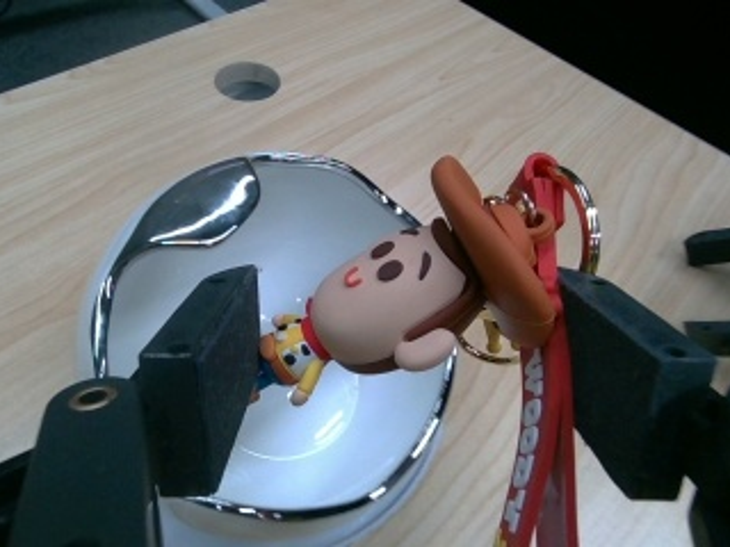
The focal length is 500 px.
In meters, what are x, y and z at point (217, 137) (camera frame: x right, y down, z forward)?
(-0.101, -0.093, 0.337)

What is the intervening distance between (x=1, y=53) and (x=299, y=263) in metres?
1.597

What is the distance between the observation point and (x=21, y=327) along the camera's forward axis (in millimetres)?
242

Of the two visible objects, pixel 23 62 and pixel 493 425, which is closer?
pixel 493 425

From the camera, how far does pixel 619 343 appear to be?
0.245 ft

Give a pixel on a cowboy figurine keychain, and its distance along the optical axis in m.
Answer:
[404, 301], 0.086 m

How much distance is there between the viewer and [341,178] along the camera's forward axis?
0.639 ft

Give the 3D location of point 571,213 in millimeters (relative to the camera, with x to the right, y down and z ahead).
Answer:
(141, -41, 342)

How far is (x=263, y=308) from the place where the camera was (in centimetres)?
22.0

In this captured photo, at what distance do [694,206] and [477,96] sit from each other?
0.594 feet

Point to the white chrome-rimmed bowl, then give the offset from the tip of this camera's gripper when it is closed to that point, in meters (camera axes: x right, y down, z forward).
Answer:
(211,215), offset (-0.053, -0.025, 0.034)

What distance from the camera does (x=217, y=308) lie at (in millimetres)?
80

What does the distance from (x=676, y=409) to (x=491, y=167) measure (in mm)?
309

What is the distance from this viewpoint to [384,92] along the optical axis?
0.393 meters

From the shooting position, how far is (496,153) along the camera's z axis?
1.206ft

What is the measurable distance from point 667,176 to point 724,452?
1.249 ft

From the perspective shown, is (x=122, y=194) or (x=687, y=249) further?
(x=687, y=249)

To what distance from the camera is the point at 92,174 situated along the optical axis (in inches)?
11.96

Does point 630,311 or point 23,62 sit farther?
point 23,62
